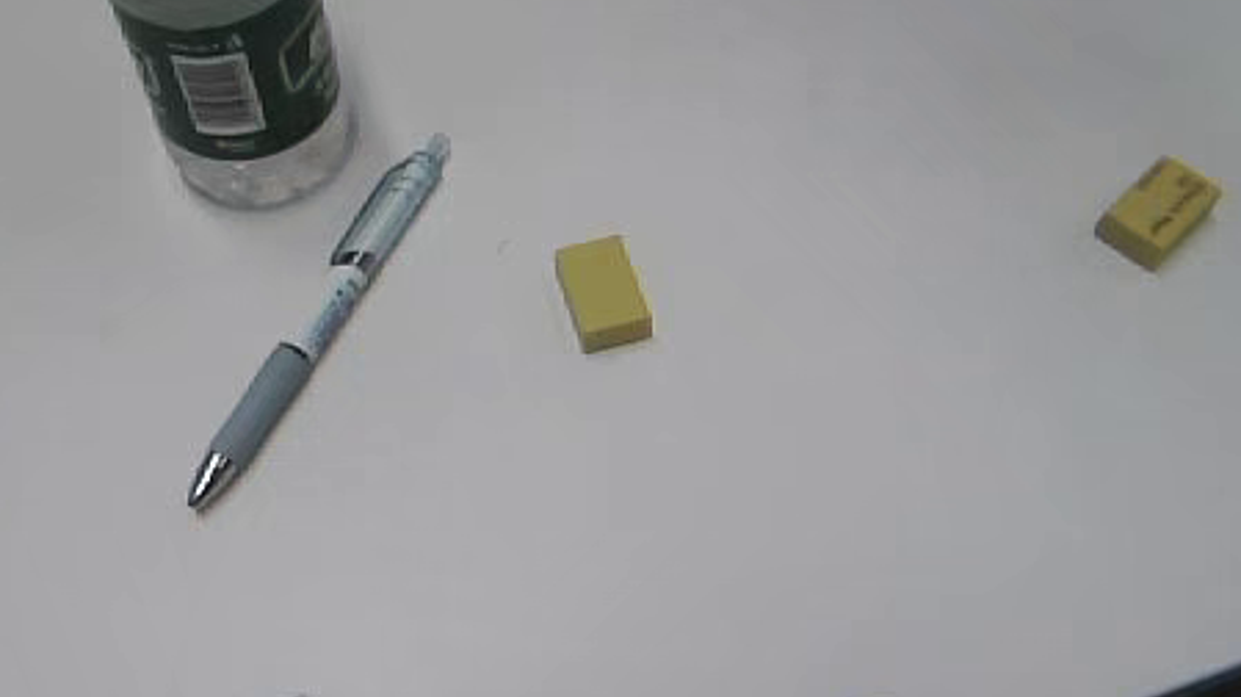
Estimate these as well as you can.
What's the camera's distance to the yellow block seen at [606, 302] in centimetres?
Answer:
39.9
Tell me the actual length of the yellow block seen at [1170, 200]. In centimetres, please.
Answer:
3.3
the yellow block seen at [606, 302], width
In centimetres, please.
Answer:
2.2
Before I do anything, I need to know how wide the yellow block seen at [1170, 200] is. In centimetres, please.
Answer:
2.2
